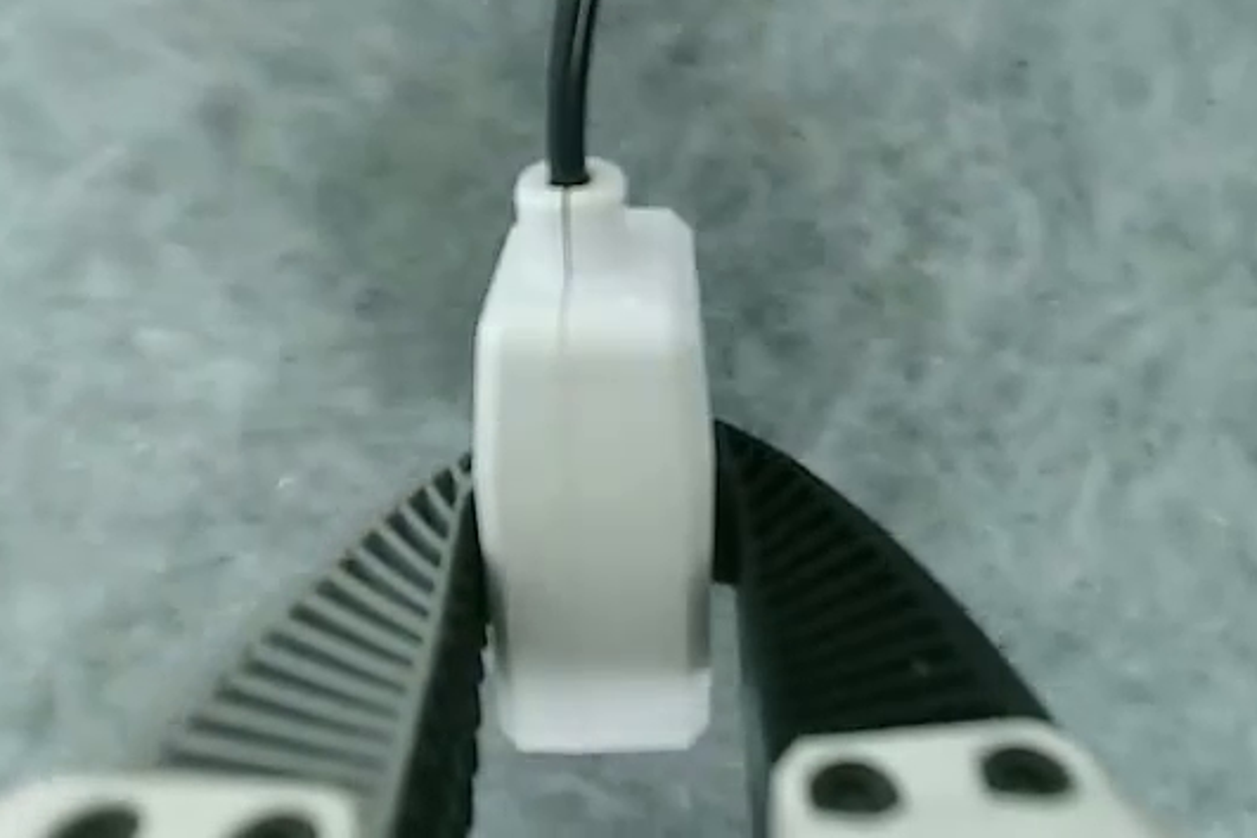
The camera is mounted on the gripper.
Question: Measure longest side of the white connector at x=592, y=405.
[A] 10 centimeters
[B] 6 centimeters
Answer: B

Question: Exceeds 5.6 centimeters in width: the white connector at x=592, y=405?
[A] Yes
[B] No
Answer: B

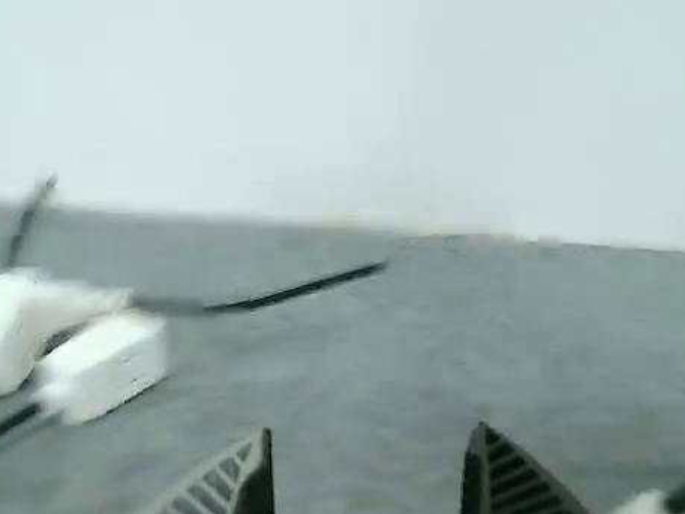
Question: Measure longest side of the white plug at x=114, y=360.
[A] 6 centimeters
[B] 3 centimeters
Answer: A

Question: Exceeds 2 centimeters in width: the white plug at x=114, y=360?
[A] Yes
[B] No
Answer: A

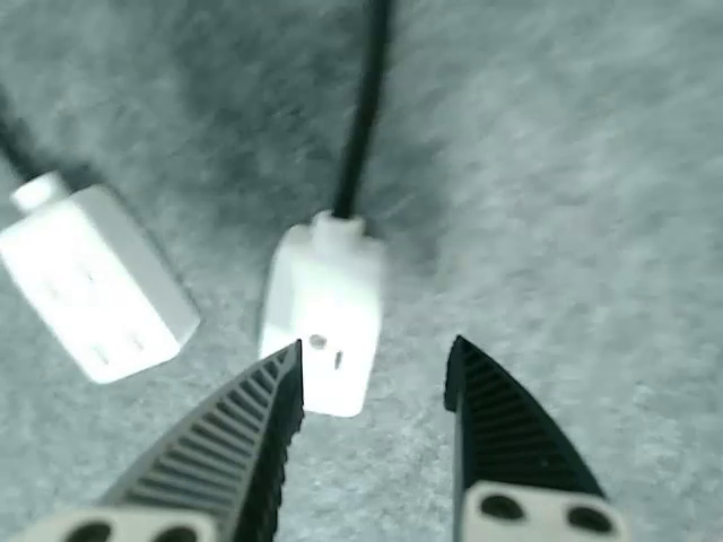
Question: Exceeds 7.8 centimeters in width: the plug at x=324, y=294?
[A] No
[B] Yes
Answer: A

